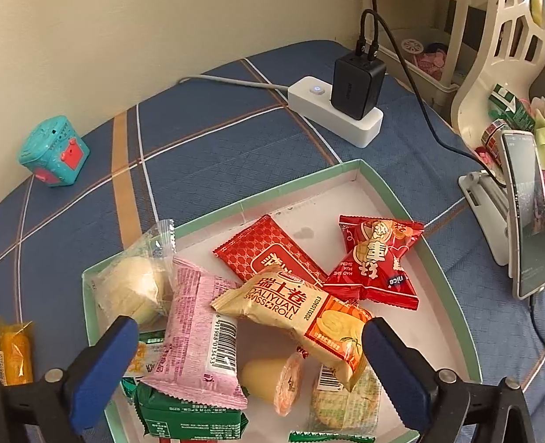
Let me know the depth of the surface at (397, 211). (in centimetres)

22.2 cm

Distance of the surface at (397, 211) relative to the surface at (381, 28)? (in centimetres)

47.4 cm

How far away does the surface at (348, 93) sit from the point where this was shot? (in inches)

9.9 in

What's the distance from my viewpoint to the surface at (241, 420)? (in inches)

5.6 in

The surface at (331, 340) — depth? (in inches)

5.6 in

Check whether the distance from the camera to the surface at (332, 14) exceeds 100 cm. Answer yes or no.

no

